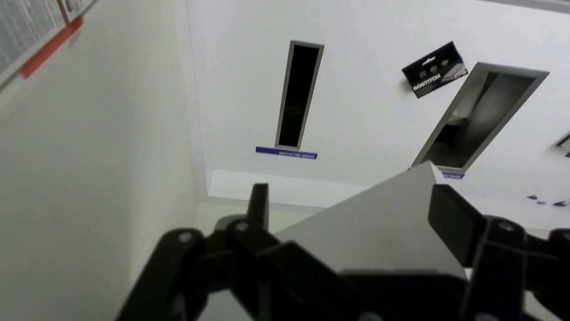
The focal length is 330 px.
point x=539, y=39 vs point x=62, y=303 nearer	Point x=62, y=303.
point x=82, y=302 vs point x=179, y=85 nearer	Point x=82, y=302.
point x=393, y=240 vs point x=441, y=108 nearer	Point x=393, y=240.
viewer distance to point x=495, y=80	72.6 centimetres.
